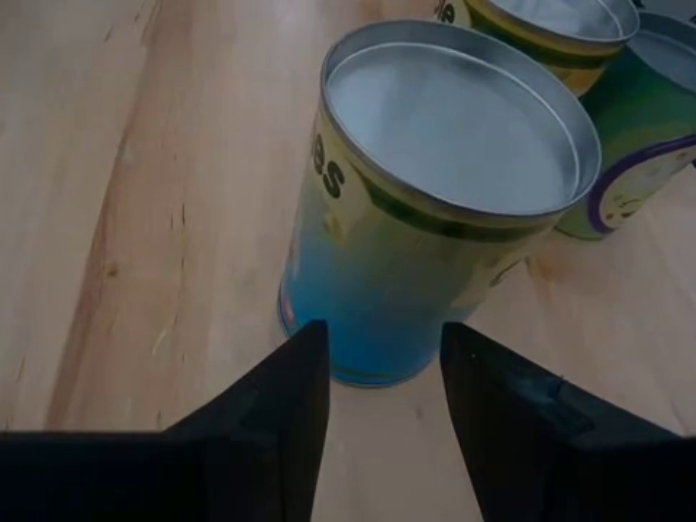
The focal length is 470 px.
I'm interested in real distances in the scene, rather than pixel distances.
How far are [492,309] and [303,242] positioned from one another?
10.1cm

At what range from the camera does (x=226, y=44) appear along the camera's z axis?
26.0 cm

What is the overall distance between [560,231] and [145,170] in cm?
19.6

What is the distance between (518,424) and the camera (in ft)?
0.23

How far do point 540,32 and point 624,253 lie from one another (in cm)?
13.6

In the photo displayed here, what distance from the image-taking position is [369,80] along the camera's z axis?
115 millimetres

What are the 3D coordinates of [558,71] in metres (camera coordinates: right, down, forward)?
(0.070, -0.063, 0.156)

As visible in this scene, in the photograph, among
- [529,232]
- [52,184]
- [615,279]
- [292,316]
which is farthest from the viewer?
[615,279]

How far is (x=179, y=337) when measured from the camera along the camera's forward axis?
16.2cm

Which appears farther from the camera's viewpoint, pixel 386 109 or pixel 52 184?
pixel 52 184

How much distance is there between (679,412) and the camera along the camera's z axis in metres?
0.19

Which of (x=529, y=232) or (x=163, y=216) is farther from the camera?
(x=163, y=216)

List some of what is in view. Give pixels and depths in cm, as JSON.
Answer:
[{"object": "pale-topped can", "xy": [448, 190], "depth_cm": 9.9}]

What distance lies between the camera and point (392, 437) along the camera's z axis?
0.521ft

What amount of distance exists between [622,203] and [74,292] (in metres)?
0.23

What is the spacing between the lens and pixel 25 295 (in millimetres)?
158

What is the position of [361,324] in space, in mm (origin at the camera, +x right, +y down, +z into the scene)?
(4, 18, 134)

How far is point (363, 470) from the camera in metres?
0.15
